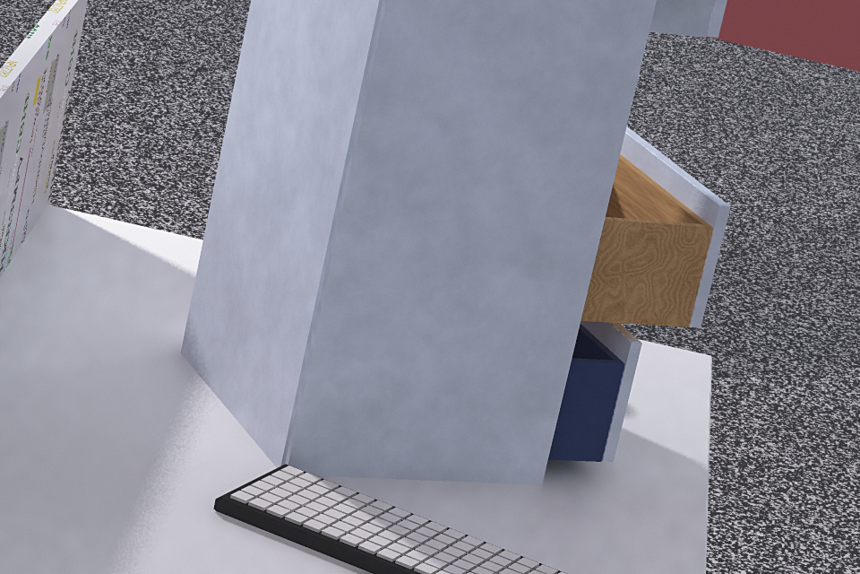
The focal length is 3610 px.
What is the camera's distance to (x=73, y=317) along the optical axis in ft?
12.007

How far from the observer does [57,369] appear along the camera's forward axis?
3513 mm

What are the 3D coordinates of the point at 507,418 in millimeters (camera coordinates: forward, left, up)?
(3448, -74, -125)

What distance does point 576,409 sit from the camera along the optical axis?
3506 millimetres

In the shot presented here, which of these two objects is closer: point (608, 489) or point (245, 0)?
point (608, 489)

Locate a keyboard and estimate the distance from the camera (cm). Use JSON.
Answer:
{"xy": [364, 528], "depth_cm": 324.7}

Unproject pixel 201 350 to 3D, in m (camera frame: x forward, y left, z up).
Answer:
(3.578, 0.227, -0.063)

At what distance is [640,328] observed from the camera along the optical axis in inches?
241.09

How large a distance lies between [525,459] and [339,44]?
45.5 centimetres

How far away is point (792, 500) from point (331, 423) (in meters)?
2.217

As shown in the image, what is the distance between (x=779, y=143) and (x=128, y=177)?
5.588 ft

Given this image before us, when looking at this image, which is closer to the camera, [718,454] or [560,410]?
[560,410]

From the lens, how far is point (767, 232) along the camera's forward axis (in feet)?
22.419

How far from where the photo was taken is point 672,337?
6114mm

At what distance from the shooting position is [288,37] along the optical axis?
3424mm

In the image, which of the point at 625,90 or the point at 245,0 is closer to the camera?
the point at 625,90

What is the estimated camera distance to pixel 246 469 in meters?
3.369

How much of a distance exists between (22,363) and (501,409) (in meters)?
0.470
